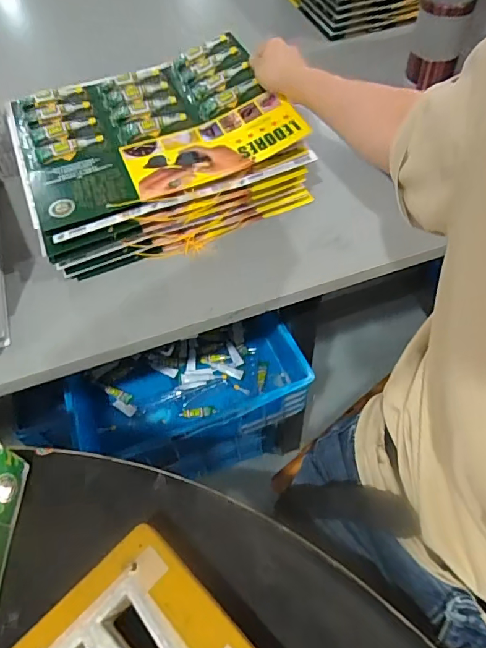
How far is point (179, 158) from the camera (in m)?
0.616
